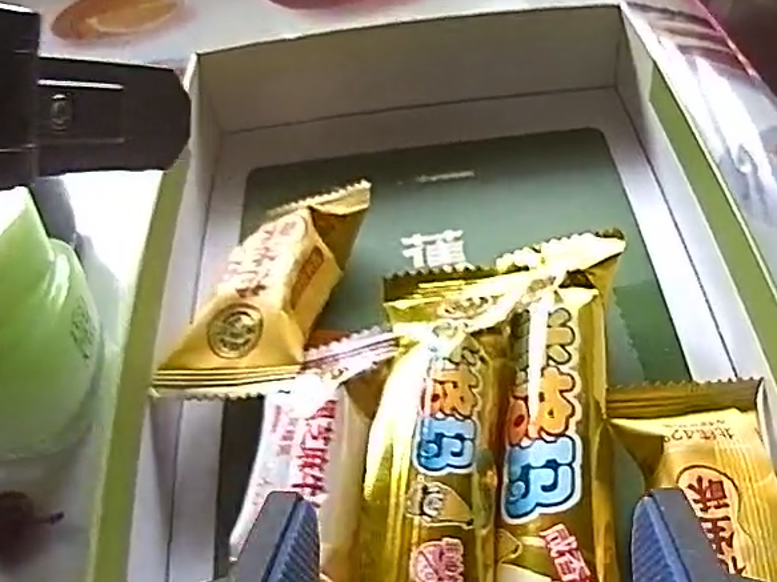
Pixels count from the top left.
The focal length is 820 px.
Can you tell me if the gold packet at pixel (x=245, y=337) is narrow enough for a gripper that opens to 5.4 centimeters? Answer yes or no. yes
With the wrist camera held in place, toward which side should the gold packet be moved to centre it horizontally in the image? right
